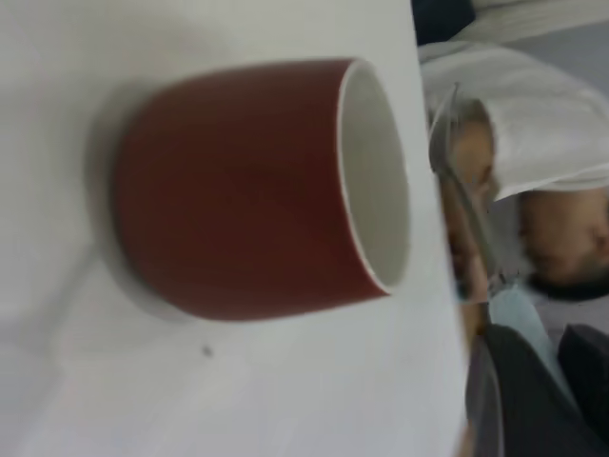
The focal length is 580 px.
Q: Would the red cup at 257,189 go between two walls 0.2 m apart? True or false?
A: true
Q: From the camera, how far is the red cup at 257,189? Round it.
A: The camera is 0.17 m from the red cup at 257,189.
